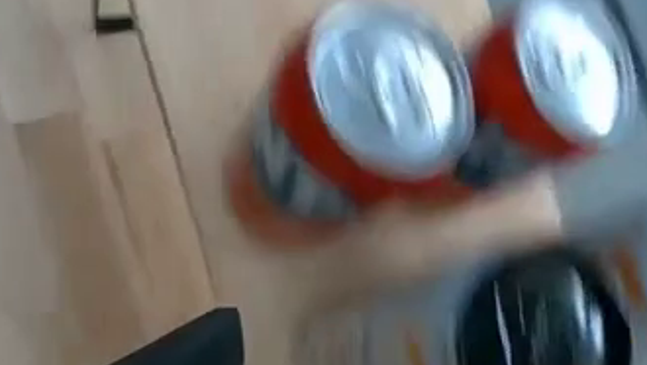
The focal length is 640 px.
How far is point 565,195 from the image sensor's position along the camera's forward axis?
63.21 inches

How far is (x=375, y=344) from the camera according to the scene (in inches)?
7.51

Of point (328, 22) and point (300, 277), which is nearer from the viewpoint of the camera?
point (328, 22)

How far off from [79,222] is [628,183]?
162.0 cm

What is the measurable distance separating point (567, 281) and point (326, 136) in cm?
8.0

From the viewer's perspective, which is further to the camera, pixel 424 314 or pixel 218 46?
pixel 218 46

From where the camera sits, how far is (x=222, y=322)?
3.97 inches

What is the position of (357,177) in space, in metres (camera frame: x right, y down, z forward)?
(0.011, -0.001, 0.194)

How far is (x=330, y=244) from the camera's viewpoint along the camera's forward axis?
30.6 centimetres

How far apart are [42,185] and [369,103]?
11.50 inches

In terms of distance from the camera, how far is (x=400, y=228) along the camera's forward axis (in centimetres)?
32.0

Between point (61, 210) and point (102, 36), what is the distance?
0.121 metres

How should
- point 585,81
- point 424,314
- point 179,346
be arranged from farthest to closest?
1. point 585,81
2. point 424,314
3. point 179,346

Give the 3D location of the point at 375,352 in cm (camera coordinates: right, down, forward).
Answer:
(1.6, 5.1, 19.0)

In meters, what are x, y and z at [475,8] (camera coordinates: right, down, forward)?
(0.090, -0.102, 0.373)

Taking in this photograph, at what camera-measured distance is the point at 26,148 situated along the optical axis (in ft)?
1.382

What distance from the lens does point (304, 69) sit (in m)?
0.190

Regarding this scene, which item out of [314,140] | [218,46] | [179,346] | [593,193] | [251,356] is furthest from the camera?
[593,193]

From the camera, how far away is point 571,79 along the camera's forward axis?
0.223 meters

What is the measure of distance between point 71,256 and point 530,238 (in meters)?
0.276

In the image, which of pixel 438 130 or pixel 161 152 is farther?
pixel 161 152

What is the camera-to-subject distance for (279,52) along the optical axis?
32.6cm

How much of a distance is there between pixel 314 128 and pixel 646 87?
1.901 m
